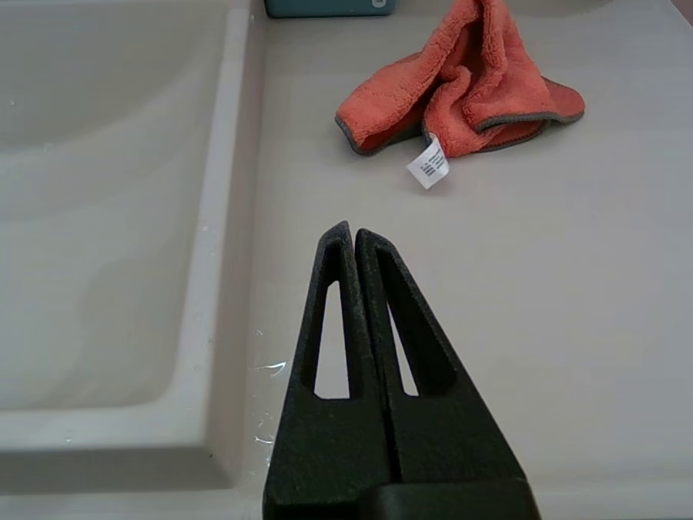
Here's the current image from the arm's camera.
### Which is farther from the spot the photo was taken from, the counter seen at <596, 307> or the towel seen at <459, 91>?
The towel

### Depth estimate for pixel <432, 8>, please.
40.8 cm

